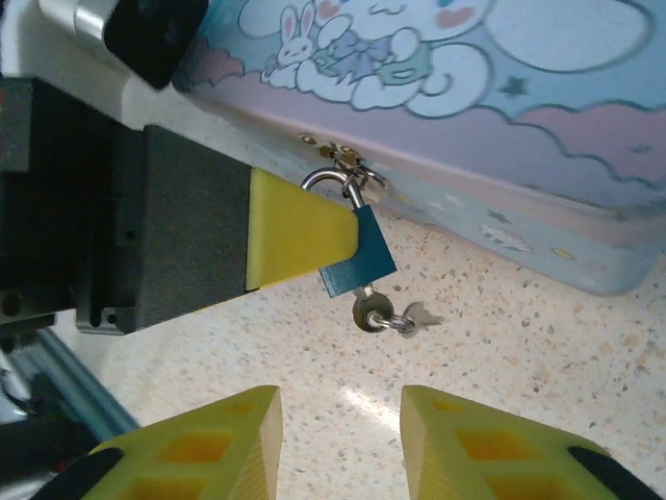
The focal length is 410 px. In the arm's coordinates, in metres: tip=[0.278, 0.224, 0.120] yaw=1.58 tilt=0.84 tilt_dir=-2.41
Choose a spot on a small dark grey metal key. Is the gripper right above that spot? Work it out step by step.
Small dark grey metal key: pixel (377, 310)
Where the gripper would land: (488, 357)
Gap right in the image ≈ -0.016 m
Gap up in the image ≈ 0.021 m
Image right, in the arm's axes = (cos(yaw), sin(yaw)) = (cos(1.58), sin(1.58)) = (-0.009, 1.000)
Image up, in the arm's axes = (-sin(yaw), cos(yaw)) = (-1.000, -0.009)
Move = gap right · image right + gap up · image up = -0.016 · (-0.009, 1.000) + 0.021 · (-1.000, -0.009) = (-0.021, -0.016) m
New position = tip + move = (0.278, 0.224) + (-0.021, -0.016) = (0.257, 0.208) m
Distance to move = √((-0.021)² + (-0.016)²) = 0.026 m
Lined up (within 0.02 m)? 0.026 ≥ 0.02, so no
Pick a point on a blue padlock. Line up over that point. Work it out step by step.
Blue padlock: pixel (362, 269)
Where the gripper would land: (488, 357)
Gap right in the image ≈ -0.015 m
Gap up in the image ≈ 0.035 m
Image right, in the arm's axes = (cos(yaw), sin(yaw)) = (cos(1.58), sin(1.58)) = (-0.009, 1.000)
Image up, in the arm's axes = (-sin(yaw), cos(yaw)) = (-1.000, -0.009)
Move = gap right · image right + gap up · image up = -0.015 · (-0.009, 1.000) + 0.035 · (-1.000, -0.009) = (-0.035, -0.015) m
New position = tip + move = (0.278, 0.224) + (-0.035, -0.015) = (0.243, 0.209) m
Distance to move = √((-0.035)² + (-0.015)²) = 0.038 m
Lined up before moving (within 0.02 m)? 0.038 ≥ 0.02, so no
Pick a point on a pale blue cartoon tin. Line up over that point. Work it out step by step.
Pale blue cartoon tin: pixel (500, 125)
Where the gripper would land: (488, 357)
Gap right in the image ≈ 0.036 m
Gap up in the image ≈ 0.062 m
Image right, in the arm's axes = (cos(yaw), sin(yaw)) = (cos(1.58), sin(1.58)) = (-0.009, 1.000)
Image up, in the arm's axes = (-sin(yaw), cos(yaw)) = (-1.000, -0.009)
Move = gap right · image right + gap up · image up = 0.036 · (-0.009, 1.000) + 0.062 · (-1.000, -0.009) = (-0.062, 0.035) m
New position = tip + move = (0.278, 0.224) + (-0.062, 0.035) = (0.216, 0.259) m
Distance to move = √((-0.062)² + 0.035²) = 0.071 m
Lined up before moving (within 0.02 m)? 0.071 ≥ 0.02, so no
